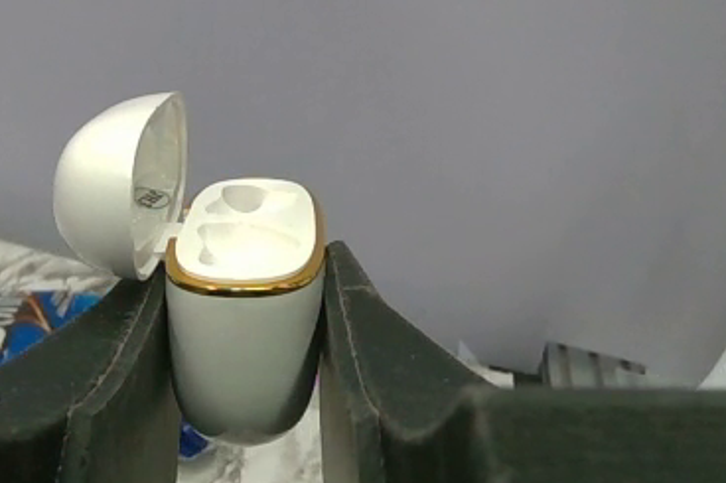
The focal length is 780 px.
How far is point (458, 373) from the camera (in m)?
0.085
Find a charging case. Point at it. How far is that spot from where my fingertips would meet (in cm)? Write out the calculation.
Where the fingertips would meet: pixel (252, 260), depth ~ 14.9 cm
Charging case: pixel (243, 257), depth ~ 10.7 cm
Forward = object depth - fingertip depth = 10.7 - 14.9 = -4.2 cm
Right of the fingertips ~ 0.1 cm
Down from the fingertips ~ -0.6 cm
Total distance = sqrt(forward**2 + right**2 + down**2) = sqrt((-4.2)**2 + 0.1**2 + (-0.6)**2) = 4.2 cm
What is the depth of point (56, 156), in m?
0.801
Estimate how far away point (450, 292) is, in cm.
74.0
